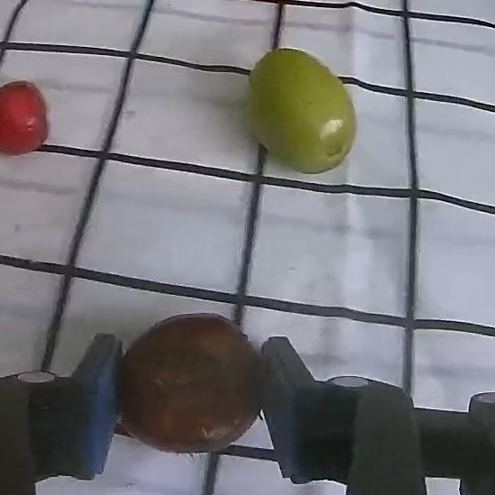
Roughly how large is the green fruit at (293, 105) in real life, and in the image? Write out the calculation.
Physical size ≈ 3.7 cm
Edges: (255, 67), (346, 158)
Apparent size = √((346 − 255)² + (158 − 67)²) = 129 px
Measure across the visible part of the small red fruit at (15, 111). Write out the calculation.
Physical size ≈ 2.1 cm
Edges: (15, 82), (15, 154)
Apparent size = 154 − 82 = 72 px
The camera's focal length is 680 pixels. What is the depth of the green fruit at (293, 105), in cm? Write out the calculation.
Depth = focal length × physical size / apparent size = 680 × 3.7 / 129 = 19.5 cm
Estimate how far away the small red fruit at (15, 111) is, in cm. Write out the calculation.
Depth = focal length × physical size / apparent size = 680 × 2.1 / 72 = 19.8 cm
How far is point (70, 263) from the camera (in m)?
0.18
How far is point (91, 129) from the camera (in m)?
0.21
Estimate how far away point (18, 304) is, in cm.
17.7
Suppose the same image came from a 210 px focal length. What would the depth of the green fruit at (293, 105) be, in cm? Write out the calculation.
Depth = focal length × physical size / apparent size = 210 × 3.7 / 129 = 6.0 cm
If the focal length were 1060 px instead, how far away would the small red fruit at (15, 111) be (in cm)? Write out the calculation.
Depth = focal length × physical size / apparent size = 1060 × 2.1 / 72 = 30.9 cm
